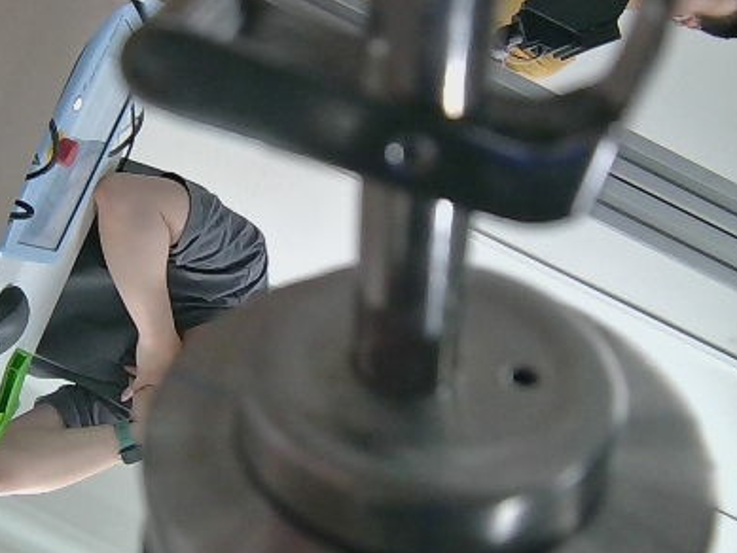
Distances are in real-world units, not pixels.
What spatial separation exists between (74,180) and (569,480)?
3.120 ft

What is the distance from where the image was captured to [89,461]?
1.309m

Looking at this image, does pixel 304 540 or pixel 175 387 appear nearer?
pixel 304 540

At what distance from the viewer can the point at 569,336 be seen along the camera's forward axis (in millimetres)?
151

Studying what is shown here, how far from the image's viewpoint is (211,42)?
122 mm

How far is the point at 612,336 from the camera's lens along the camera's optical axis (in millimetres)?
159

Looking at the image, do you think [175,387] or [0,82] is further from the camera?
[0,82]

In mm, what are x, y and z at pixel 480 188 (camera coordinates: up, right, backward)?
(12, 15, -122)

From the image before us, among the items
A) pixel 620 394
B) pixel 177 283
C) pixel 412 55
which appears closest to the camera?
pixel 412 55

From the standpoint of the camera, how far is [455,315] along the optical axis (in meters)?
0.136

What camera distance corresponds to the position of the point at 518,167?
0.399 ft

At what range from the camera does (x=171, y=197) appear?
1280 millimetres

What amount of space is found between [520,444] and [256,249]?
134.2 cm

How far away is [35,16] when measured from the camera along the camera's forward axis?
1.626ft

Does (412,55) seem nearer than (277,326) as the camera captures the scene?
Yes

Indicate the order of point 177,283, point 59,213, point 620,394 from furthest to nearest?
point 177,283, point 59,213, point 620,394

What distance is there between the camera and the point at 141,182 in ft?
4.135

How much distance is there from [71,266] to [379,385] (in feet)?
4.072

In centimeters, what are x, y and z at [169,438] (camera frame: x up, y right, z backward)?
(-2.6, -3.2, -14.0)

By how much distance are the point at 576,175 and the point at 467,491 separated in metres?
0.046

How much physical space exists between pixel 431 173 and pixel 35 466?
1.308 metres

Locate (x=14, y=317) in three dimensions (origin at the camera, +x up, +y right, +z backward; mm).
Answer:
(-49, -427, -1027)

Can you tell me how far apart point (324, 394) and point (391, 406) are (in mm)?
10
